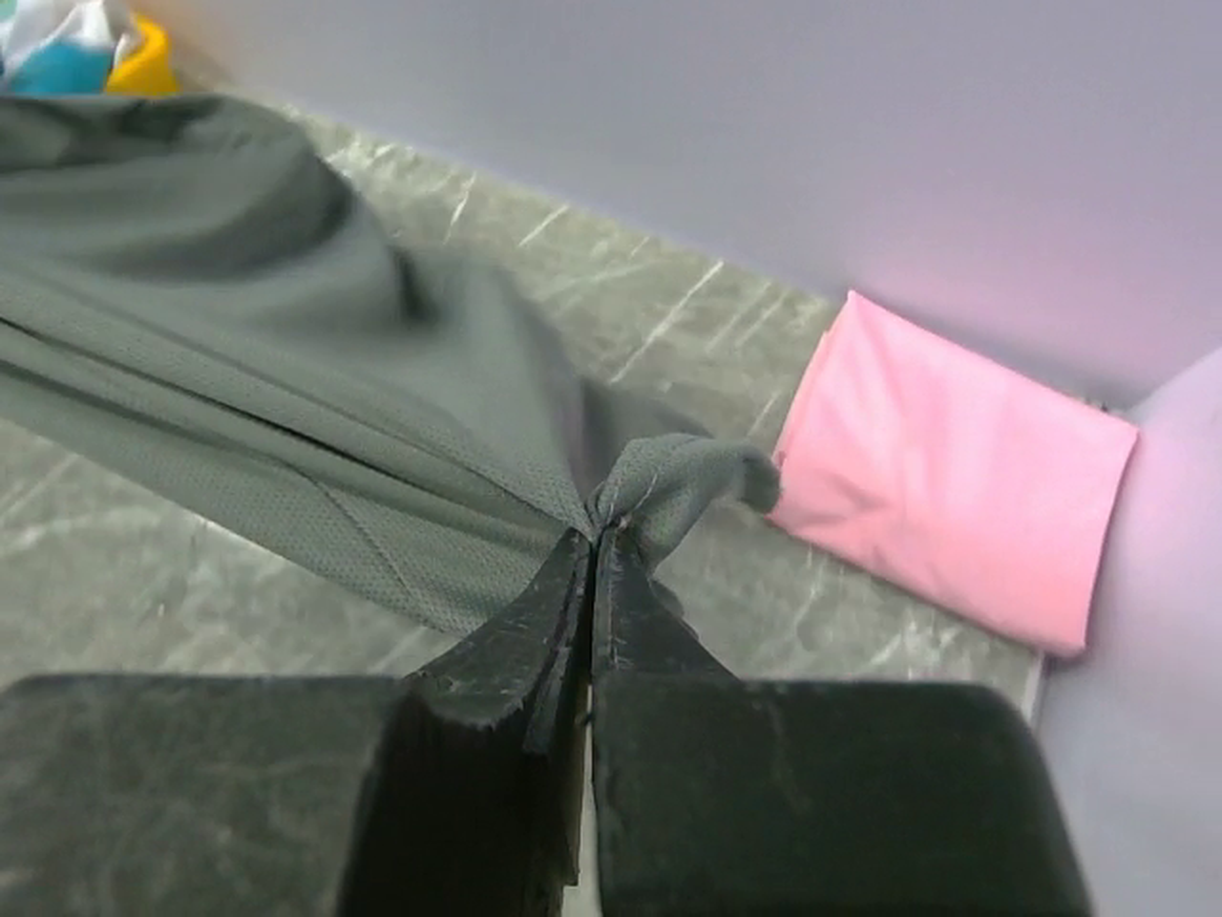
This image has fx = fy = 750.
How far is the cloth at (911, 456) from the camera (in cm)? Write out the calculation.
Real span: about 24.9 cm
Opposite edges: (794, 401), (1100, 545)
Apparent span = sqrt((1100 - 794)^2 + (545 - 401)^2) = 338 px
Depth = focal length * real span / apparent span = 750 * 24.9 / 338 = 55.3 cm
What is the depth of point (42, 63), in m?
0.601
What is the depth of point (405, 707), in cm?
3.6
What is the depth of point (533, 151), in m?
0.644
